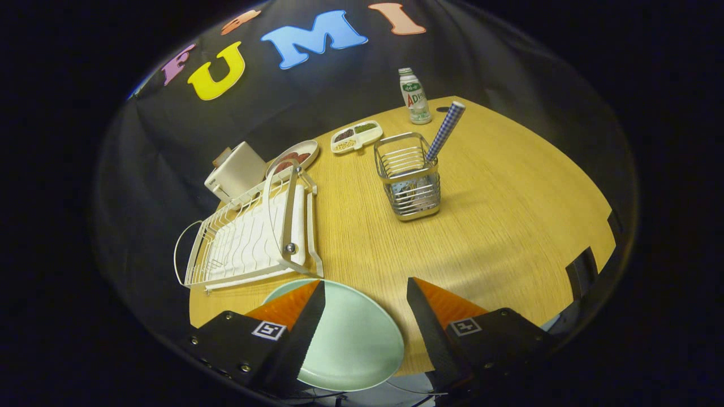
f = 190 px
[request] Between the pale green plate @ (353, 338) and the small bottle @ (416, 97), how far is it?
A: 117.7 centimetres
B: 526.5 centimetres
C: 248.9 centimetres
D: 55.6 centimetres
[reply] D
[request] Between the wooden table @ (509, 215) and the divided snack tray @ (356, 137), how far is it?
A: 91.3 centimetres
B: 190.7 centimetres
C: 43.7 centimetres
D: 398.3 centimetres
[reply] C
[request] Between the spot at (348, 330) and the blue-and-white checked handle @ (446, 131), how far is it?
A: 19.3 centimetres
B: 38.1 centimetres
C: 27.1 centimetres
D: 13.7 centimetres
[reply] C
